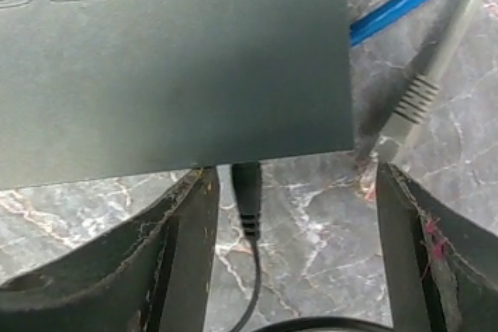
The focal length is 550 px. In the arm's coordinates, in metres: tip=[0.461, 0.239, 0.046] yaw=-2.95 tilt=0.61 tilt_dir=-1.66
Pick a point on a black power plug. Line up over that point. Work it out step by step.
Black power plug: at (246, 194)
Where the gripper would land: (279, 142)
Offset right in the image ~ -0.014 m
Offset up in the image ~ -0.003 m
Image right, in the arm's axes = (cos(yaw), sin(yaw)) = (cos(-2.95), sin(-2.95)) = (-0.982, -0.190)
Image up, in the arm's axes = (-sin(yaw), cos(yaw)) = (0.190, -0.982)
Move = offset right * image right + offset up * image up = -0.014 * (-0.982, -0.190) + (-0.003) * (0.190, -0.982) = (0.013, 0.006) m
Target = tip + move = (0.461, 0.239) + (0.013, 0.006) = (0.474, 0.245) m
Length of the move = sqrt(0.013**2 + 0.006**2) = 0.014 m
Lined up before the move (within 0.02 m)? 0.014 < 0.02, so yes
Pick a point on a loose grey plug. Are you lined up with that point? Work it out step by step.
Loose grey plug: at (412, 110)
Where the gripper would land: (279, 142)
Offset right in the image ~ 0.039 m
Offset up in the image ~ 0.012 m
Image right, in the arm's axes = (cos(yaw), sin(yaw)) = (cos(-2.95), sin(-2.95)) = (-0.982, -0.190)
Image up, in the arm's axes = (-sin(yaw), cos(yaw)) = (0.190, -0.982)
Move = offset right * image right + offset up * image up = 0.039 * (-0.982, -0.190) + 0.012 * (0.190, -0.982) = (-0.036, -0.019) m
Target = tip + move = (0.461, 0.239) + (-0.036, -0.019) = (0.425, 0.220) m
Length of the move = sqrt((-0.036)**2 + (-0.019)**2) = 0.041 m
Lined up (within 0.02 m)? 0.041 >= 0.02, so no
